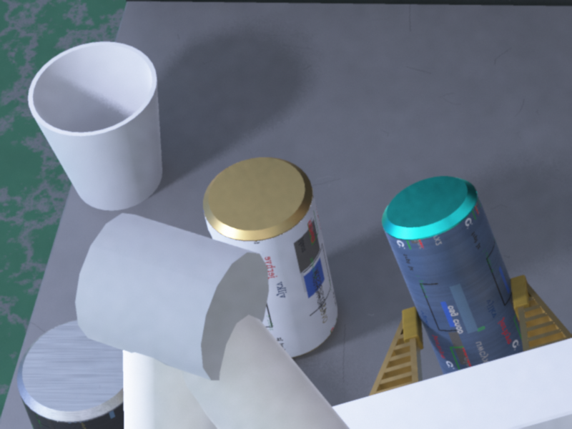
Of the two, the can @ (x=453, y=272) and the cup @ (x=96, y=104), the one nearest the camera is the can.
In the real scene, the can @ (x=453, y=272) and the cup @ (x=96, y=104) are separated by 0.42 meters, point to point.
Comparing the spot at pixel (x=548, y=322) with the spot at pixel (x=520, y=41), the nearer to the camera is the spot at pixel (x=548, y=322).
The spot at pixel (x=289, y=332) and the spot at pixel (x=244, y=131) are 0.21 meters apart.
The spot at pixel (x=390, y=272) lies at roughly 1.48 meters from the camera.
